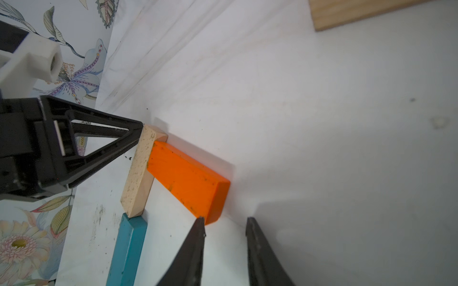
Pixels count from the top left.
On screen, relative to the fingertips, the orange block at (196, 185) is higher.
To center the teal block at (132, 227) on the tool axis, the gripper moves 0.09 metres to the left and 0.05 metres down.
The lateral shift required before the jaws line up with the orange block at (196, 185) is 0.02 metres to the left.
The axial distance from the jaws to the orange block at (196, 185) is 0.02 metres.
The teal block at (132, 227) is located 0.11 metres from the end effector's fingertips.
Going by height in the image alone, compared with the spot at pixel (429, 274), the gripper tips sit higher.
